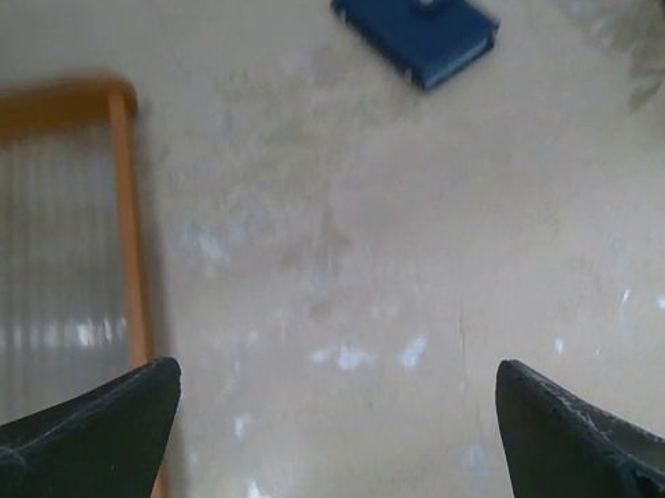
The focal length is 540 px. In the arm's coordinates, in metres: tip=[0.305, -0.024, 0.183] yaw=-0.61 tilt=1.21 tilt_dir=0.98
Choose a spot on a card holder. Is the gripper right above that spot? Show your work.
Card holder: pixel (410, 11)
Going straight down, the gripper lands at: (363, 436)
Gap right in the picture ≈ 0.035 m
Gap up in the picture ≈ 0.292 m
Picture right, in the arm's axes = (cos(yaw), sin(yaw)) = (cos(-0.61), sin(-0.61)) = (0.820, -0.573)
Picture up, in the arm's axes = (-sin(yaw), cos(yaw)) = (0.573, 0.820)
Move = gap right * picture right + gap up * picture up = 0.035 * (0.820, -0.573) + 0.292 * (0.573, 0.820) = (0.196, 0.219) m
Goal = tip + move = (0.305, -0.024) + (0.196, 0.219) = (0.501, 0.195) m
Length of the move = sqrt(0.196^2 + 0.219^2) = 0.294 m
Lined up (within 0.02 m)? 0.294 >= 0.02, so no
